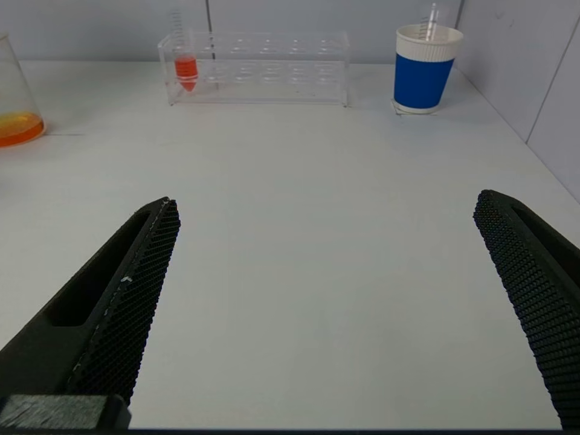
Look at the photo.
What's the distance to the spot at (519, 245) from the camera position in centimeters? Leave out the unit. -> 9.8
The spot at (364, 343) is how far from the camera in centimeters? Leave out the unit. -> 24.2
Estimate the real-world distance between the spot at (143, 144) and the spot at (364, 343). (Unit: centimeters) Leave out the unit. -> 33.1
